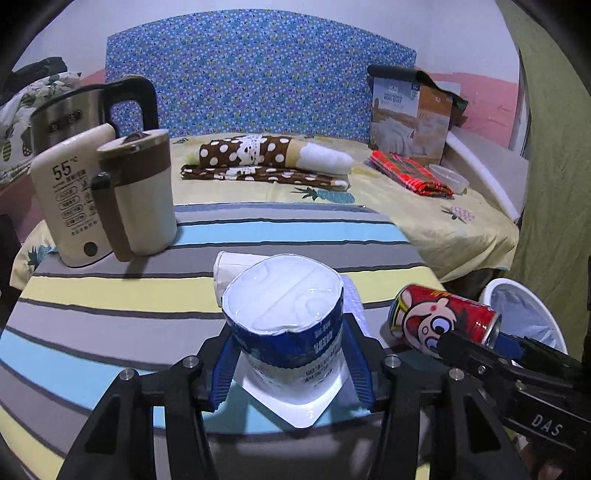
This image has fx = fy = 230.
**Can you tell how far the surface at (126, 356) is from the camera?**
13.6cm

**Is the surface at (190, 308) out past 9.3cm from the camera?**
Yes

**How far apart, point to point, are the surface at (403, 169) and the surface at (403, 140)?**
35.3cm

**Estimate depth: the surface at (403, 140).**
97.8cm

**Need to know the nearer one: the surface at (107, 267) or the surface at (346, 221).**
The surface at (107, 267)

